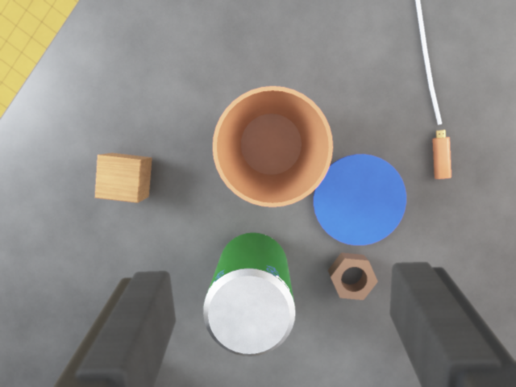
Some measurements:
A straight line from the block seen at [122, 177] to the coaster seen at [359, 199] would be 8.6 inches long.
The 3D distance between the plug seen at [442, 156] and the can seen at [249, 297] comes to 9.0 inches.
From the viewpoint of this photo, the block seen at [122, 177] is 15.2 inches away.
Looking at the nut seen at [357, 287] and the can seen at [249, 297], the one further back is the nut.
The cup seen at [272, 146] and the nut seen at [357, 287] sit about 6.2 inches from each other.
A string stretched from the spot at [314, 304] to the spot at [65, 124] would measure 11.7 inches.
